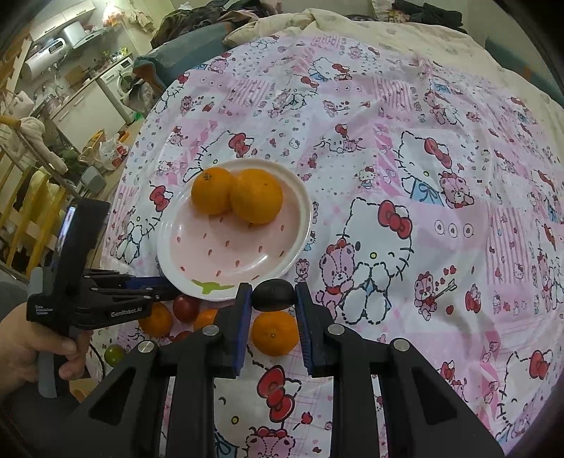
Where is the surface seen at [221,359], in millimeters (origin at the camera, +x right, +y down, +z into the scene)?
(-18, 43, 64)

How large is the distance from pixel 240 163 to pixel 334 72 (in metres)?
0.360

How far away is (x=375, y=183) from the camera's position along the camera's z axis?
23.6 cm

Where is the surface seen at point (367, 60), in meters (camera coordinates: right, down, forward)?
(0.257, -0.471, 0.405)

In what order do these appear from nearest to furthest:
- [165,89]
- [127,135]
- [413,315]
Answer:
[413,315]
[165,89]
[127,135]

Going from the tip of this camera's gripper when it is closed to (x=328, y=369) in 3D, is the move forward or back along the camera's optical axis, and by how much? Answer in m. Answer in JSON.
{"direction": "back", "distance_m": 0.067}

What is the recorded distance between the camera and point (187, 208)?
29.0 centimetres

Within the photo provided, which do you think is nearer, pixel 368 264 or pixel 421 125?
pixel 368 264

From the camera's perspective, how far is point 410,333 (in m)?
0.164

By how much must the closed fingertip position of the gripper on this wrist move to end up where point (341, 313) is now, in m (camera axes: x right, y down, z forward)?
(0.062, 0.036, 0.056)

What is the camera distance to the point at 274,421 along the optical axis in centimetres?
14.0

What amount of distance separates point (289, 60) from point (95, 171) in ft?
6.016

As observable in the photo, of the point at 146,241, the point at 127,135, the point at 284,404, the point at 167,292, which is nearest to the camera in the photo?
the point at 284,404

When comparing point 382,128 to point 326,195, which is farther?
point 382,128

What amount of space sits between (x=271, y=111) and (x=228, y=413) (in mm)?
464

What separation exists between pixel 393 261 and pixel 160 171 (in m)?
0.362

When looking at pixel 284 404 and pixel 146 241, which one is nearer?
pixel 284 404

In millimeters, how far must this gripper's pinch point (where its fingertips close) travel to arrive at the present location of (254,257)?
121

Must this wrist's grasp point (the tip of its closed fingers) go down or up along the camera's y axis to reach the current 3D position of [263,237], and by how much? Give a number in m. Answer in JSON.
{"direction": "up", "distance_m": 0.033}

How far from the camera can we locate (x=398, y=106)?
0.983 feet

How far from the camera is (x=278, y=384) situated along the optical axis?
0.169 metres

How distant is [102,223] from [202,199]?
5.48 inches

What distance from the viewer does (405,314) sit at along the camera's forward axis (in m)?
0.177

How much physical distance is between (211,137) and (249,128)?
0.072 meters

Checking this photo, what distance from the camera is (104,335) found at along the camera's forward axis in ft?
0.702

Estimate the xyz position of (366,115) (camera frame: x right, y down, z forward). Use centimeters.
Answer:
(15.5, -19.8, 29.8)

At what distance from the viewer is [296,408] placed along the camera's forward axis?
14.6 cm
